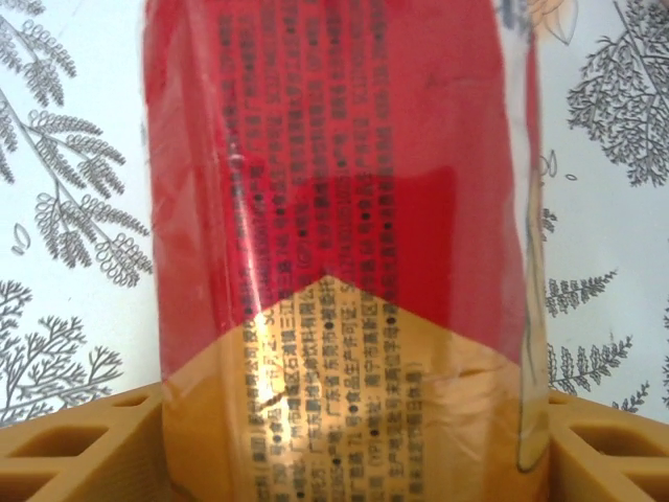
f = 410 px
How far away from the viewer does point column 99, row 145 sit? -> Estimated at 10.1 centimeters.
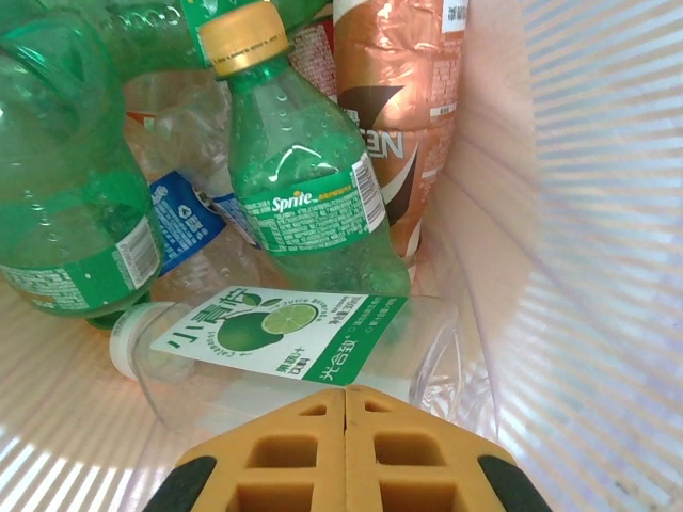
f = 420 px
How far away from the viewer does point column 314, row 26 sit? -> Estimated at 22.5 centimeters.
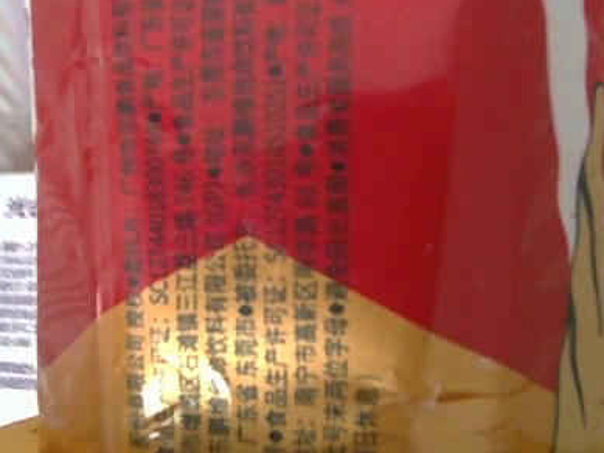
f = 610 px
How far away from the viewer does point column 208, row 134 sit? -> Estimated at 5.4 centimeters.
